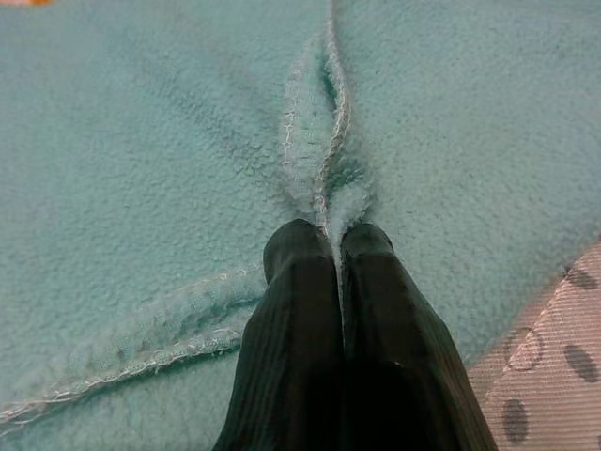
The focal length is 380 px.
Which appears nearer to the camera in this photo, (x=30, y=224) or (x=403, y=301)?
(x=403, y=301)

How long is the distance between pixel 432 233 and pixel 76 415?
9.6 cm

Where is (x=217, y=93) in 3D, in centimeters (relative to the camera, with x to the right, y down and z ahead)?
(-2.6, -4.0, 11.7)

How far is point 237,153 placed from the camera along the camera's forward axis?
0.110 meters

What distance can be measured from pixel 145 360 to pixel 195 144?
6.1 cm

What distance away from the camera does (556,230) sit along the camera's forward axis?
102 millimetres

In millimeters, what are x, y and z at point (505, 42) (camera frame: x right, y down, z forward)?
(69, -61, 128)

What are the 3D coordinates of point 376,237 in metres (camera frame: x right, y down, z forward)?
(0.017, 0.003, 0.085)

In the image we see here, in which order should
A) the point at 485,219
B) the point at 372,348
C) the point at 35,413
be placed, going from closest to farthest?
the point at 372,348 < the point at 35,413 < the point at 485,219

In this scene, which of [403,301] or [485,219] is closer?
[403,301]

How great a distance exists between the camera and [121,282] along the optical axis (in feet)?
0.321

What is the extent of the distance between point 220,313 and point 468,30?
122 mm

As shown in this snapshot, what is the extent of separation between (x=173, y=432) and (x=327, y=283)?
4.8cm

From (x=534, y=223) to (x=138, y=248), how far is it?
0.108 m

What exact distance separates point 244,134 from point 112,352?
66mm

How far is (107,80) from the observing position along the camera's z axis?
0.417 ft

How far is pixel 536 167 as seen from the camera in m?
0.111

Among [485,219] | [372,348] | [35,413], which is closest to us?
[372,348]

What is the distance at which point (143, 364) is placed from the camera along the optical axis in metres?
0.087

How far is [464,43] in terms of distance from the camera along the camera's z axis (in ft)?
0.419

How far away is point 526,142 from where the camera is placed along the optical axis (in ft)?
0.377

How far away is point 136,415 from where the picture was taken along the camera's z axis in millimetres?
83

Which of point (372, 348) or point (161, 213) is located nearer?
point (372, 348)
